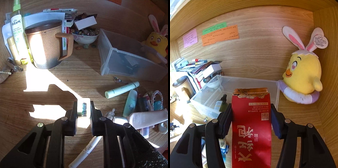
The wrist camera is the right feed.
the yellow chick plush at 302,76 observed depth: 18.9 centimeters
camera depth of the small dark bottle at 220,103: 22.9 centimeters
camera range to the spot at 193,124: 5.9 centimeters
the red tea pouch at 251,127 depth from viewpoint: 8.9 centimeters
